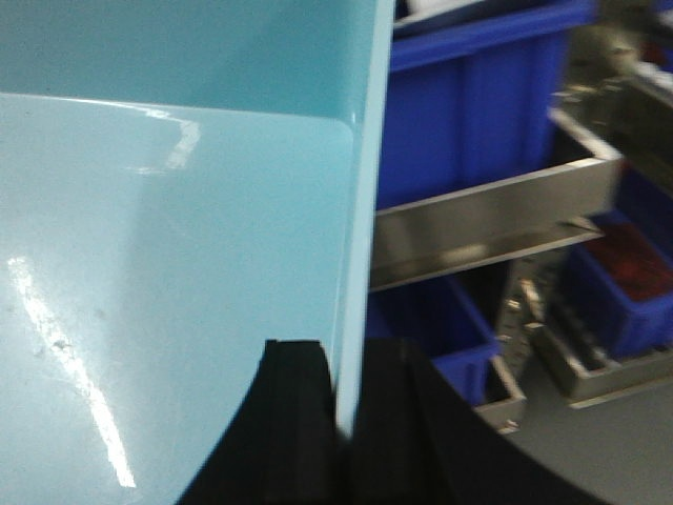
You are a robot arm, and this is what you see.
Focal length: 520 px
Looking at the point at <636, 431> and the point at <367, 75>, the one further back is the point at <636, 431>.
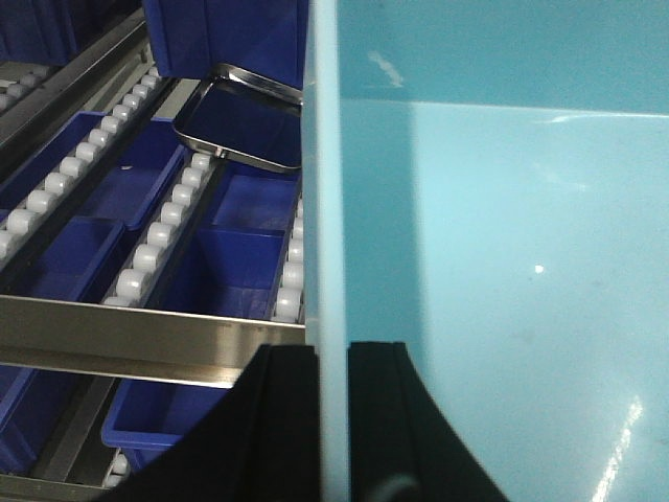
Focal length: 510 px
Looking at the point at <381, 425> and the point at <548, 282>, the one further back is the point at <548, 282>.
